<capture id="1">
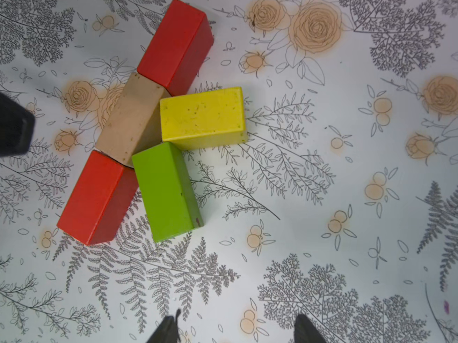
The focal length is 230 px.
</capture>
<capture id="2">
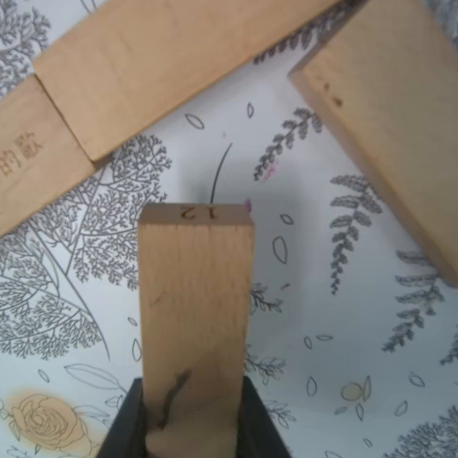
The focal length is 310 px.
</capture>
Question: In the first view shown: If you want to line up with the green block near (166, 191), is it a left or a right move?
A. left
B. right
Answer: A. left

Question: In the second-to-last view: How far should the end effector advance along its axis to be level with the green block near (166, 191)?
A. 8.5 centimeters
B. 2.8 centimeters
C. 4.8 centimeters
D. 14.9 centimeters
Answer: A. 8.5 centimeters

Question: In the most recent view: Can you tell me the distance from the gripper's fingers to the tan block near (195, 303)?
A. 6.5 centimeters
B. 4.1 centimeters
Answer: B. 4.1 centimeters

